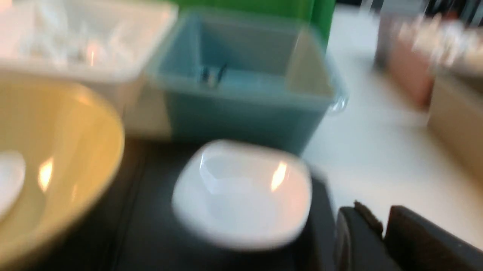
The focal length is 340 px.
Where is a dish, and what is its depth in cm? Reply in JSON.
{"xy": [241, 194], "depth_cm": 36.7}
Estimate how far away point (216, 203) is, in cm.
35.1
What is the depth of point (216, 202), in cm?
35.1
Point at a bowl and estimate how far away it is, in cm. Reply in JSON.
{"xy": [56, 158], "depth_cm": 33.3}
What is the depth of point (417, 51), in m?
0.611
